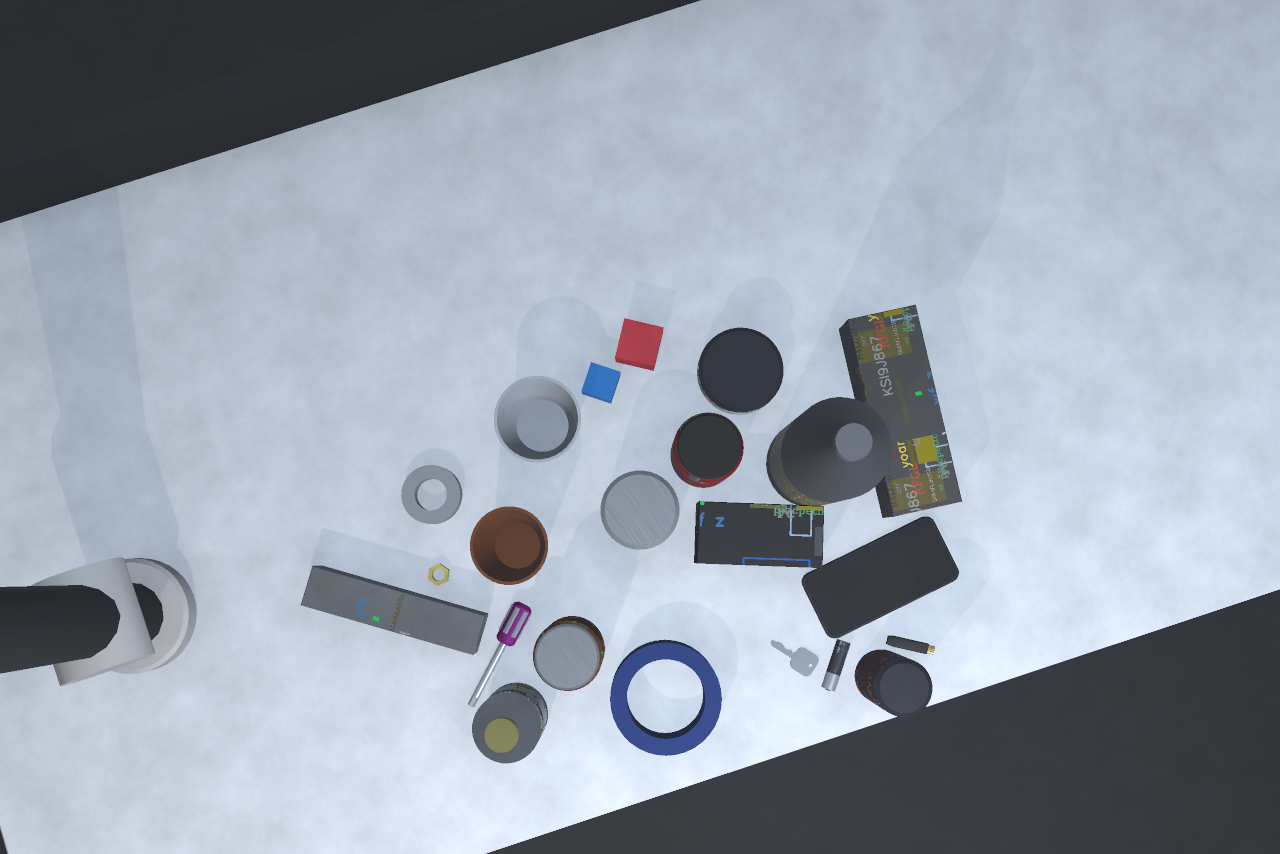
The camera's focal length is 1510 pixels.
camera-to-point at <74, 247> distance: 1.54 metres
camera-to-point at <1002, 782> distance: 2.38 metres
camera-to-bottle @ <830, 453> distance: 1.24 metres
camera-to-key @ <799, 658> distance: 1.51 metres
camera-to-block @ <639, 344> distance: 1.49 metres
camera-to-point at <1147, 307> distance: 1.54 metres
